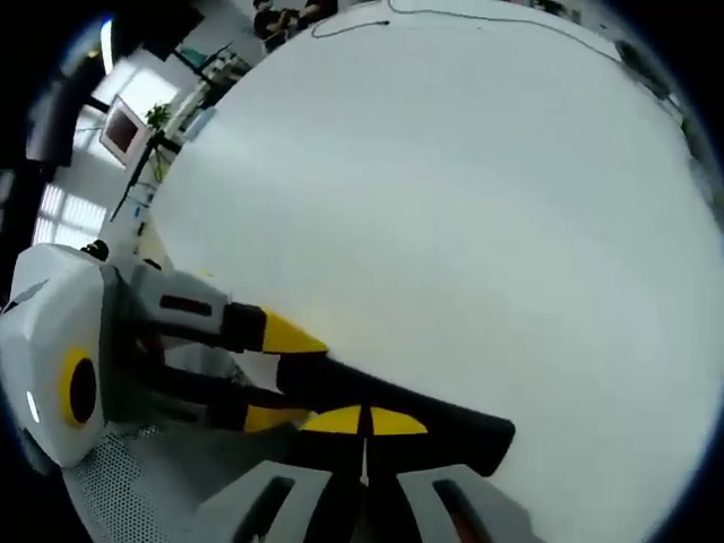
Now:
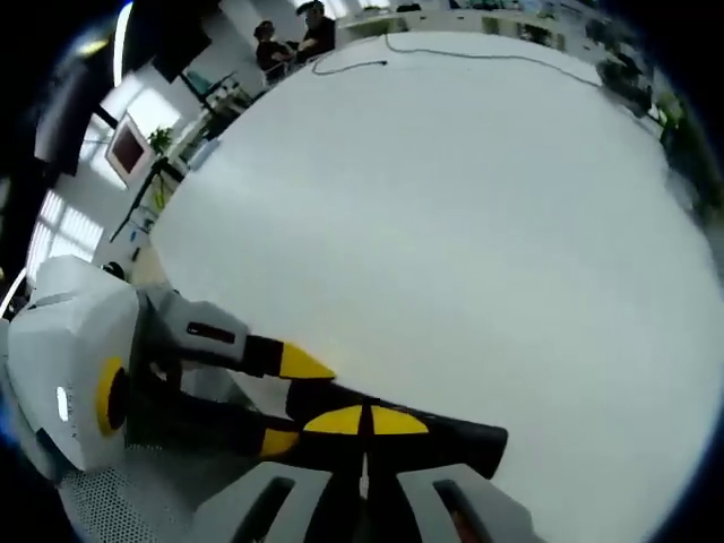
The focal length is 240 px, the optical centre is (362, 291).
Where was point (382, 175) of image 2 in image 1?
[383, 133]
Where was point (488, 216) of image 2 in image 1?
[500, 178]
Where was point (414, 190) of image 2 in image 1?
[418, 148]
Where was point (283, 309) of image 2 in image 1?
[275, 276]
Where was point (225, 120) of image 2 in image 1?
[222, 89]
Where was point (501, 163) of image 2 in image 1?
[515, 124]
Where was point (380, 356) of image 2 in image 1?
[376, 329]
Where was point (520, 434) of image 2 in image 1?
[524, 427]
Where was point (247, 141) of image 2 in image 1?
[243, 107]
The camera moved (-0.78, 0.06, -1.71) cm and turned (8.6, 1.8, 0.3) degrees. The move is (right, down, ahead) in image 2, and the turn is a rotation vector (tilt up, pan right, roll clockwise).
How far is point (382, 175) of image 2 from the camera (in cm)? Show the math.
Match in image 1: (383, 133)
Lens distortion: too large to triangulate
Depth ≈ 21.7 cm
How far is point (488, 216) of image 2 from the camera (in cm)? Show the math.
Match in image 1: (500, 178)
Lens distortion: too large to triangulate
Depth ≈ 16.6 cm
